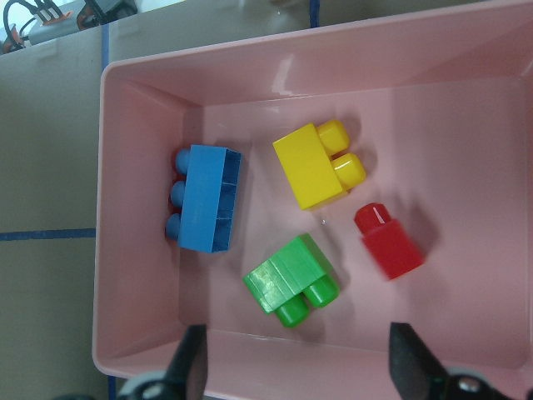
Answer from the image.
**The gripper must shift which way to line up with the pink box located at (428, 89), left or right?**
right

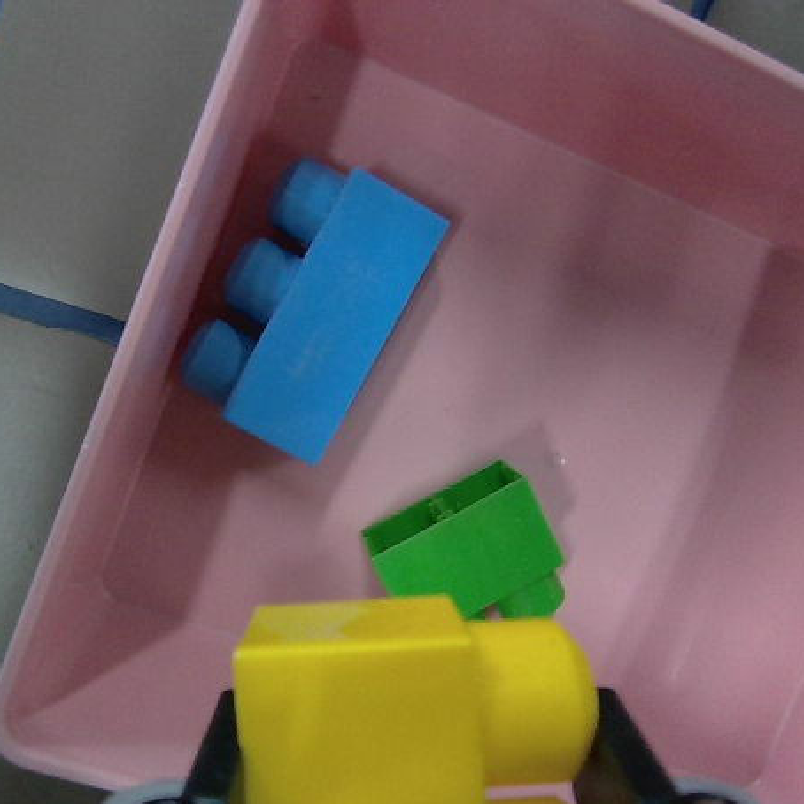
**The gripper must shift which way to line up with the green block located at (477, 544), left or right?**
right

